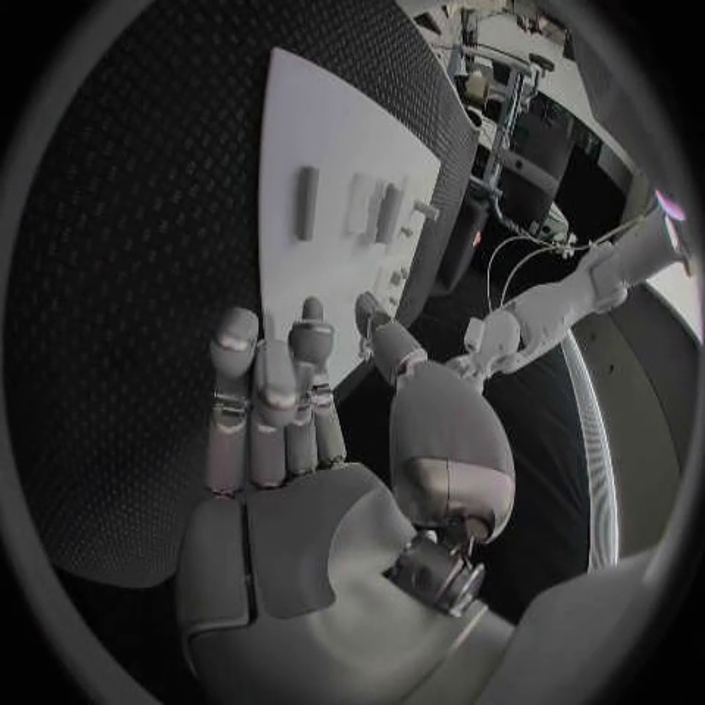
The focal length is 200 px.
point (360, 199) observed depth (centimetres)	20.2
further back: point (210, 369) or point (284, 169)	point (210, 369)
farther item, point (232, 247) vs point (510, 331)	point (510, 331)
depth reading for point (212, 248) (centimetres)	11.5
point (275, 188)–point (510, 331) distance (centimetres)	41.6
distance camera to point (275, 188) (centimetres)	12.6
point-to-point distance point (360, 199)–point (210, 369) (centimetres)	21.4
